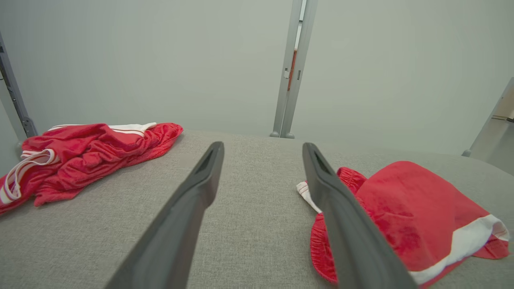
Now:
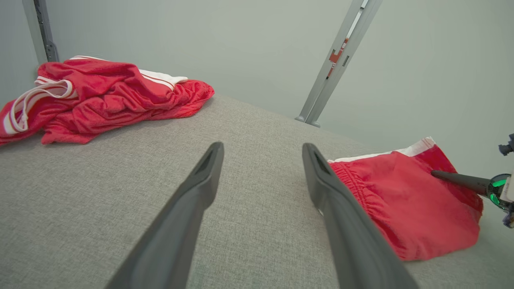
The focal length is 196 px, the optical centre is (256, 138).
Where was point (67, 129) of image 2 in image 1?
[55, 189]
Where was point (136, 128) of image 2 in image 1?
[115, 175]
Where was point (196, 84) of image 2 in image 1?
[164, 126]
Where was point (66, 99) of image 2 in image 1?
[51, 164]
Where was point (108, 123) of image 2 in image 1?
[89, 176]
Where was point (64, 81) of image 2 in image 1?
[46, 150]
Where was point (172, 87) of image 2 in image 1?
[142, 134]
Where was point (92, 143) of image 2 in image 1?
[78, 196]
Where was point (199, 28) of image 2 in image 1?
[163, 76]
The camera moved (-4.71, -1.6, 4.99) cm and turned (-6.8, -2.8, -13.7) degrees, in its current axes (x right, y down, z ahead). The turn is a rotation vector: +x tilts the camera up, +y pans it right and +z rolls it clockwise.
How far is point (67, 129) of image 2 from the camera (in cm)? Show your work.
In image 1: (55, 189)
Lens distortion: too large to triangulate
Estimated depth ≈ 22.5 cm
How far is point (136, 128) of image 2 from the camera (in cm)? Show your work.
In image 1: (115, 175)
Lens distortion: small
Corrected for the turn = (115, 175) rotated by (6.8, 2.8, 13.7) degrees = (128, 119)
Shift in y = 119 − 128 = -9 px, too small to triangulate
Estimated depth ≈ 27.0 cm
